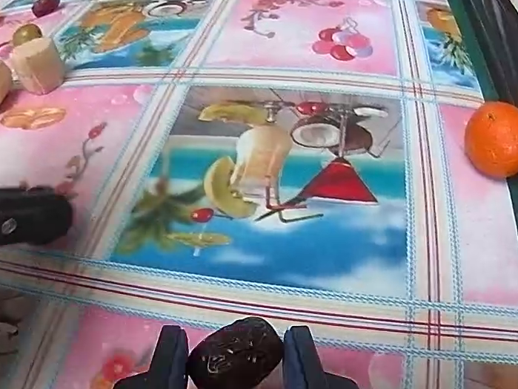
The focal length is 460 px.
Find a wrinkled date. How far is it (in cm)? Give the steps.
Position in the image: (238, 353)
Edges: (196, 385), (275, 331)
Span in the image = √((275 - 196)² + (385 - 331)²) = 96 px
Physical span ≈ 2.5 cm
Distance = focal length × physical span / span in the image = 460 × 2.5 / 96 = 12.0 cm
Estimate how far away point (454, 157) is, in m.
0.202
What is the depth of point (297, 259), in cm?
17.7
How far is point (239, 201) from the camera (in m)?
0.201
